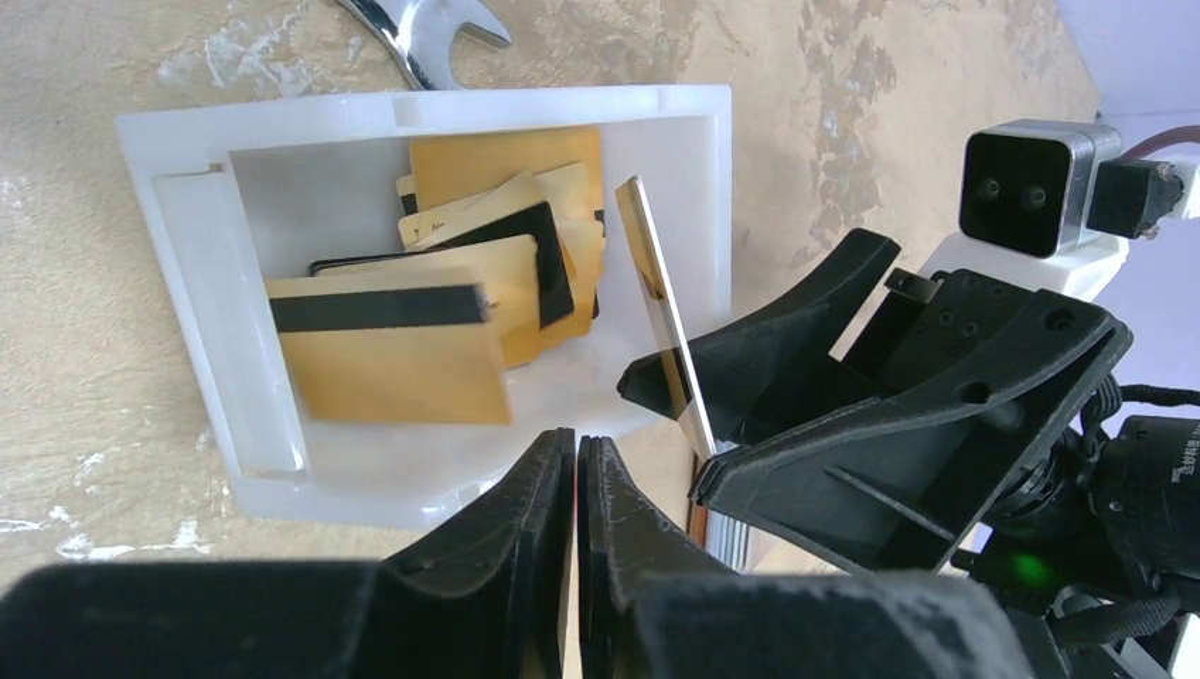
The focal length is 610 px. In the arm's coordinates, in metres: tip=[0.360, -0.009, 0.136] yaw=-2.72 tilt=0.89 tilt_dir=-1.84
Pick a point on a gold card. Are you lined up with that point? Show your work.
Gold card: at (389, 343)
Where the gripper would land, going straight down: (470, 392)
Error right in the picture ≈ -0.019 m
Error up in the picture ≈ 0.015 m
Picture right, in the arm's axes = (cos(yaw), sin(yaw)) = (cos(-2.72), sin(-2.72)) = (-0.912, -0.409)
Picture up, in the arm's axes = (-sin(yaw), cos(yaw)) = (0.409, -0.912)
Move = error right · picture right + error up · picture up = -0.019 · (-0.912, -0.409) + 0.015 · (0.409, -0.912) = (0.023, -0.006) m
New position = tip + move = (0.360, -0.009) + (0.023, -0.006) = (0.383, -0.015) m
Distance to move = √(0.023² + (-0.006)²) = 0.024 m
Lined up (within 0.02 m)? 0.024 ≥ 0.02, so no
